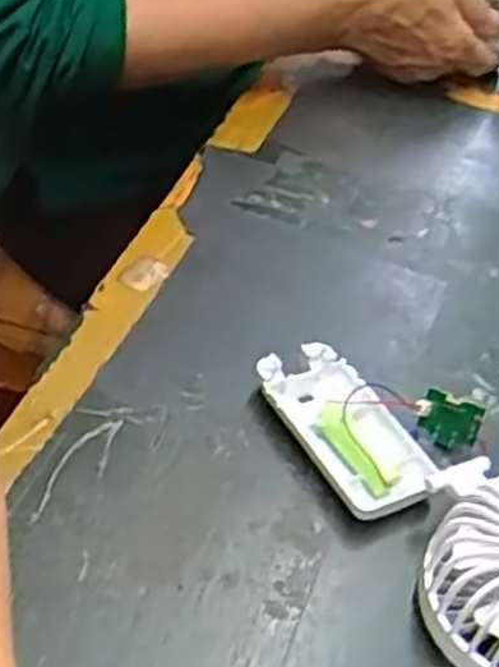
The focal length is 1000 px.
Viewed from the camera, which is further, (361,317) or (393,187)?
(393,187)

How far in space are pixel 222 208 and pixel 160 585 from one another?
0.826 ft

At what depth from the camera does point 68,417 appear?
438mm

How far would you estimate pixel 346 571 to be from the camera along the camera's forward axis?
1.301 feet

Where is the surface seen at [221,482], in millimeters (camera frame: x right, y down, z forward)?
(-12, 64, 424)

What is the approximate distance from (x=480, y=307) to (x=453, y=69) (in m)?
0.21

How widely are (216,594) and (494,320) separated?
222 millimetres

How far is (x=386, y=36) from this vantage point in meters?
0.63

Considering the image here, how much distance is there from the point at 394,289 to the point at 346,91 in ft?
0.61

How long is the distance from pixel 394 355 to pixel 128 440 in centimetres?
14.4

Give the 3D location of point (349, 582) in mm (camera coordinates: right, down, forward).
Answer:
(40, 99, 393)

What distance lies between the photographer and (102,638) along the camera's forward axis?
0.36 metres

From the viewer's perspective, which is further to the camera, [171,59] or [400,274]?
[171,59]

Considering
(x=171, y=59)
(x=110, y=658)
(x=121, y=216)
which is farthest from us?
(x=121, y=216)

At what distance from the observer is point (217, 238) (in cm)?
55.1

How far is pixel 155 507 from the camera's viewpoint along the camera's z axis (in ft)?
1.34

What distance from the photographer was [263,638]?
36.9cm

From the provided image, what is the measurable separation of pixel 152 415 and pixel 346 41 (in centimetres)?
30.5

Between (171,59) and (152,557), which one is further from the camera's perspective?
(171,59)

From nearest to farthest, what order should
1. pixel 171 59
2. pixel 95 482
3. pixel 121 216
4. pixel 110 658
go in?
pixel 110 658
pixel 95 482
pixel 171 59
pixel 121 216

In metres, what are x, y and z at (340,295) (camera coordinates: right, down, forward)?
(0.047, -0.019, 0.520)

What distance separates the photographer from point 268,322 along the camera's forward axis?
50.5cm

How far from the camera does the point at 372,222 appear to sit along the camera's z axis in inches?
22.21
